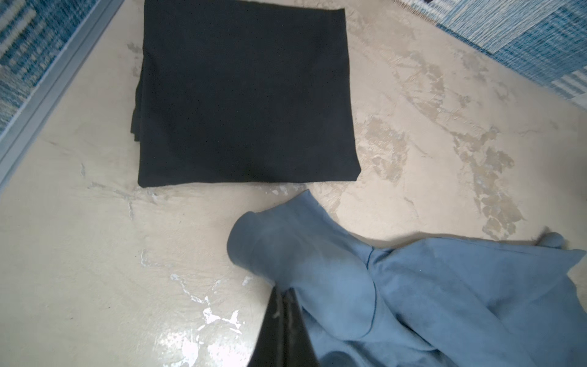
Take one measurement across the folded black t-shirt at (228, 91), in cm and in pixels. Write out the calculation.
Real size: about 25.6 cm
Edge pixels: (135, 94), (349, 88)
Size in the image = sqrt((349 - 135)^2 + (94 - 88)^2) = 214 px
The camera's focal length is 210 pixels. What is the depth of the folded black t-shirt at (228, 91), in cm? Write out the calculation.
Distance from the camera = focal length * real size / size in the image = 210 * 25.6 / 214 = 25.1 cm
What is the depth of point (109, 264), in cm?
20.6
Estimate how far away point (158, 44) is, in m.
0.232
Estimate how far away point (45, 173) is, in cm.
20.8
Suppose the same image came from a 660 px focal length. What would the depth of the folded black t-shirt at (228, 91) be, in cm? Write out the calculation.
Distance from the camera = focal length * real size / size in the image = 660 * 25.6 / 214 = 79.0 cm
